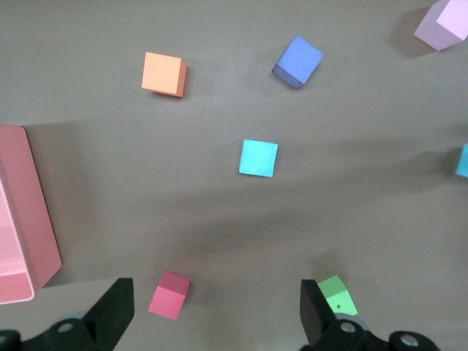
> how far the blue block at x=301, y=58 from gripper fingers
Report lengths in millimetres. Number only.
426
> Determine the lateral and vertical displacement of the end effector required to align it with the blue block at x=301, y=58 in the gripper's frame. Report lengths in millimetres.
120 to the right, 237 up
